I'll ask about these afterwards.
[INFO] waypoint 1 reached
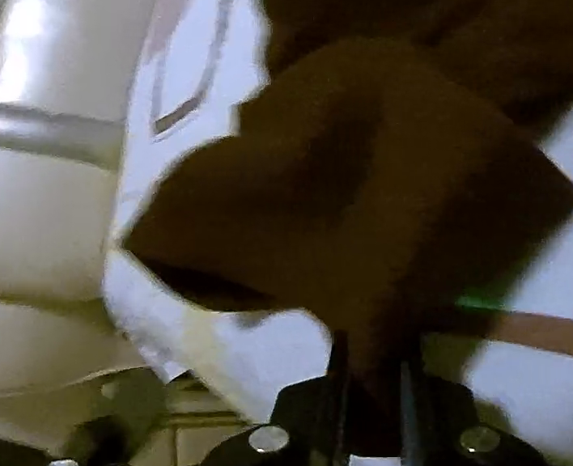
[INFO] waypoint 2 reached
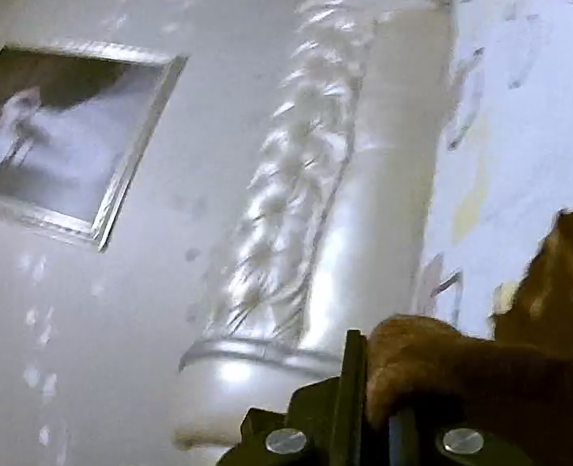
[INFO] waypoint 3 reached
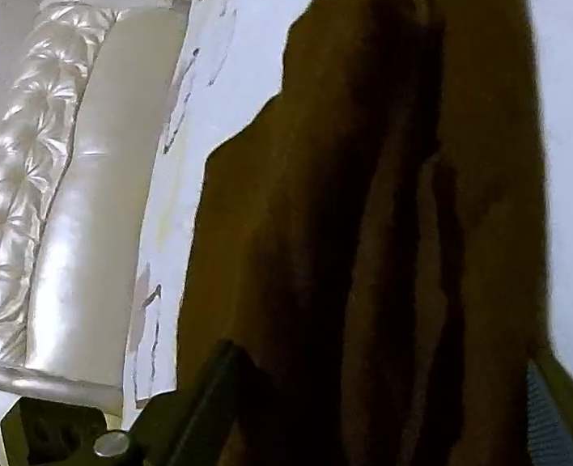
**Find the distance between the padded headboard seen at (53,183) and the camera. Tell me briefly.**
Its depth is about 49 inches.

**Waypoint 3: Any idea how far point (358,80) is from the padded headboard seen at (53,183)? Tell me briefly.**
They're about 50 inches apart.

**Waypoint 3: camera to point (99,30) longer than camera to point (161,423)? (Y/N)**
Y.

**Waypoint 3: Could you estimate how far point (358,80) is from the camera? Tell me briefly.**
Around 5 inches.

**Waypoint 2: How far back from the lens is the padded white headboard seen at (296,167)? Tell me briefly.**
I'd say 57 inches.

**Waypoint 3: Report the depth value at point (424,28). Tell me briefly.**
6 inches, roughly.

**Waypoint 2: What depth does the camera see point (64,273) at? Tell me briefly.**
65 inches from the camera.

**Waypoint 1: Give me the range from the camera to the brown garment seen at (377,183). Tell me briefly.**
The brown garment seen at (377,183) sits about 5 inches away.

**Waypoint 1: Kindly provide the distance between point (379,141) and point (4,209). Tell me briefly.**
It's about 28 inches.

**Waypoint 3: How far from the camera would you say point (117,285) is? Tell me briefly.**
It's about 45 inches away.

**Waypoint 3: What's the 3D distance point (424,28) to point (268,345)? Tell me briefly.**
Roughly 4 inches.

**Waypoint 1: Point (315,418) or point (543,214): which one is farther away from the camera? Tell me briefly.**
That would be point (543,214).

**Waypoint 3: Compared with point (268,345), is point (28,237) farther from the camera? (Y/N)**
Y.

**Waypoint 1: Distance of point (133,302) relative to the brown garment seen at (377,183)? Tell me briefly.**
Around 20 inches.

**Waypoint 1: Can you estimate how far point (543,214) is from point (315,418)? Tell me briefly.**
Estimated: 3 inches.

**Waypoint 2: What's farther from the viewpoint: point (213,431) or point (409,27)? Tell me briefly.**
Probably point (409,27).

